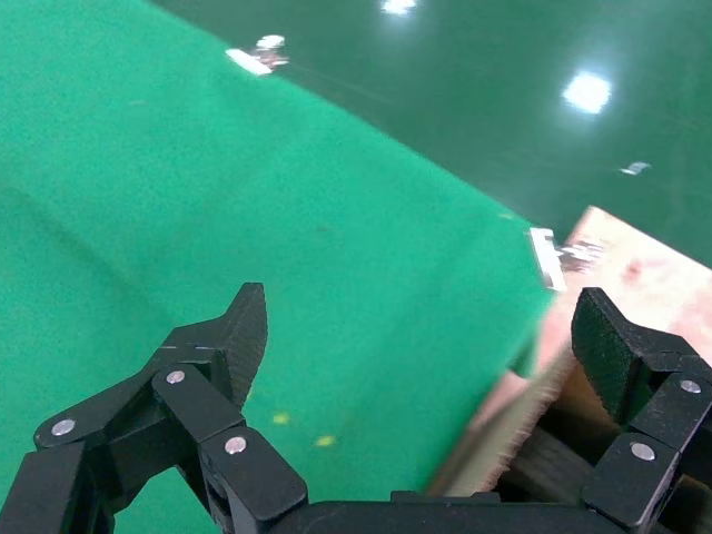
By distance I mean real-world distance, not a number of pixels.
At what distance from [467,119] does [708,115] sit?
0.881 ft

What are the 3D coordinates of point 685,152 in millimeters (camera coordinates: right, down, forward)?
(363, -126, 506)

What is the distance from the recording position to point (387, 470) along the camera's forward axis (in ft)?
1.355

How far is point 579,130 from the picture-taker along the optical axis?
539 mm

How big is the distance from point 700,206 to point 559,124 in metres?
0.175

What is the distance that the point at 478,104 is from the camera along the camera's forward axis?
0.576 metres

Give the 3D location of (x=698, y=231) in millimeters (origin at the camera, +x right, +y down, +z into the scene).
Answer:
(355, -36, 475)

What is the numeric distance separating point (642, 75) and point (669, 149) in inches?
4.10

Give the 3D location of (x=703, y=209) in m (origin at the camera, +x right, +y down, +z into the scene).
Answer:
(0.366, -0.060, 0.481)

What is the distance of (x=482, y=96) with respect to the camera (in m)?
0.579

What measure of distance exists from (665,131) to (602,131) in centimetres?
6.9

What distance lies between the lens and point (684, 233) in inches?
18.80

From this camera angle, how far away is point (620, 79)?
551 mm

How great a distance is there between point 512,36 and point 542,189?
22.3 cm

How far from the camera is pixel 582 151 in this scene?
529mm

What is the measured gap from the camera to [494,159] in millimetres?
544

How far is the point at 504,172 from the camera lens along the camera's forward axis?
1.760 ft
